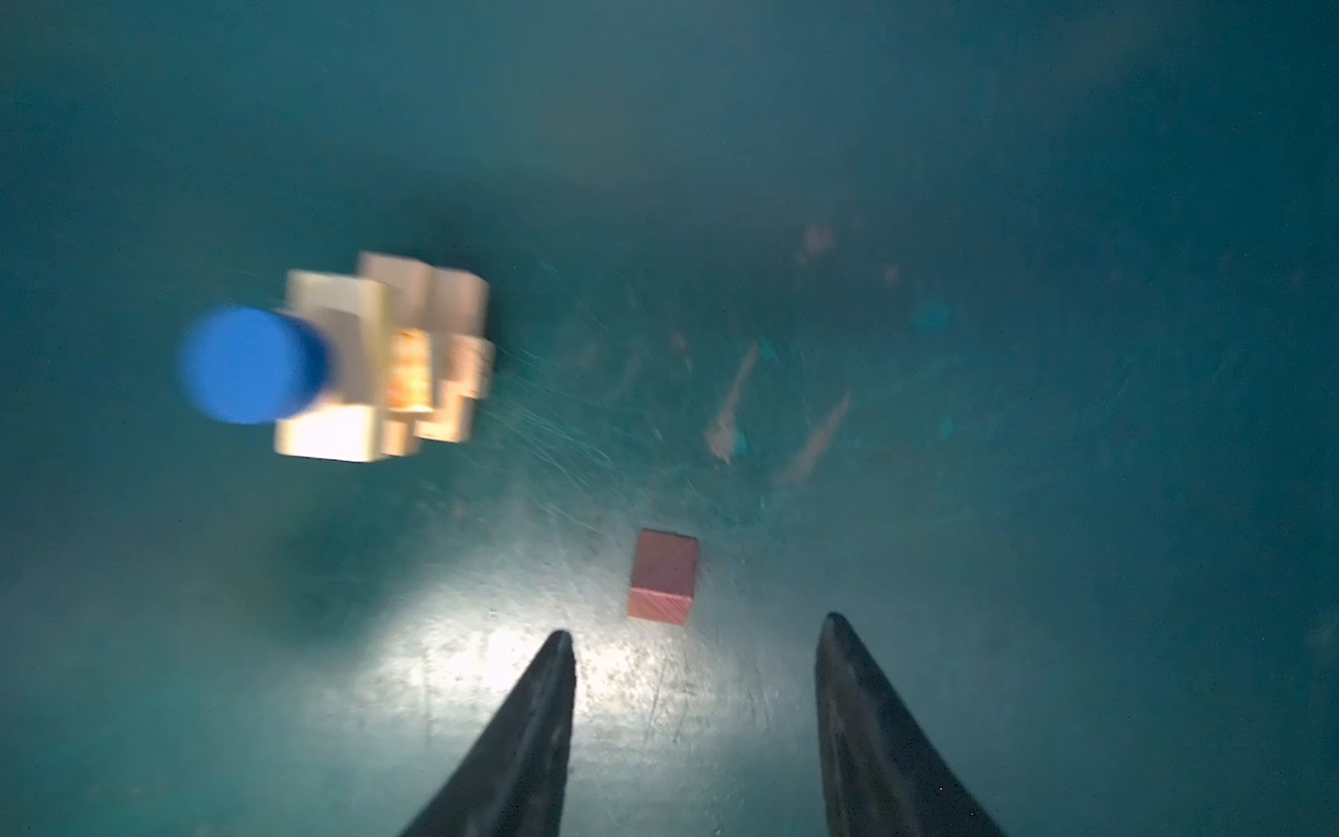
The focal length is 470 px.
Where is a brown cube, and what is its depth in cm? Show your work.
Pixel: (663, 576)
Opposite edges: (631, 572), (696, 581)
Span in the image = √((696 − 631)² + (581 − 572)²) = 66 px
Physical span ≈ 3.1 cm
Distance = focal length × physical span / span in the image = 470 × 3.1 / 66 = 22.1 cm
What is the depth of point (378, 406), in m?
0.164
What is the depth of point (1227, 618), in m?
0.235
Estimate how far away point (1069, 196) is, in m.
0.238
